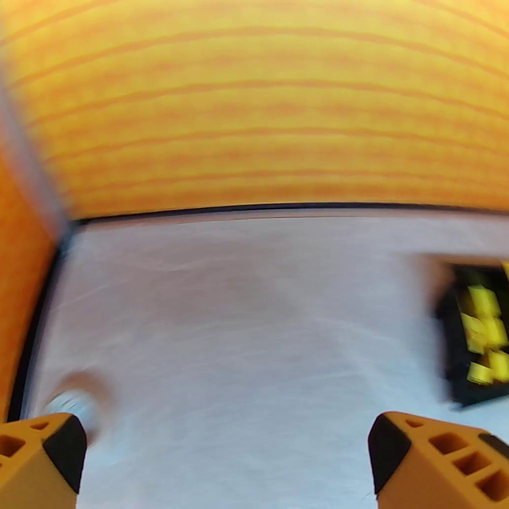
**Question:** How far must I translate sideways so my jaws align with the black bin at pixel column 454, row 343?
a) left by 298 millimeters
b) right by 298 millimeters
**Answer:** b)

**Question:** How far must the end effector move forward until its tips are level with the black bin at pixel column 454, row 343?
a) 87 millimeters
b) 45 millimeters
c) 168 millimeters
d) 23 millimeters
**Answer:** c)

